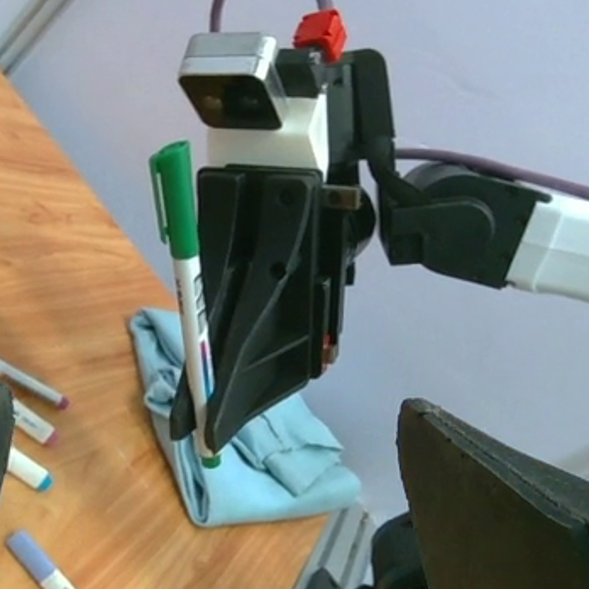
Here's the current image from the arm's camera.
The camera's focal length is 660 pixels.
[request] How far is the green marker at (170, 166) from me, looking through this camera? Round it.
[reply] Depth: 23 cm.
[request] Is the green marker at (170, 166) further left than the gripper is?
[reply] Yes
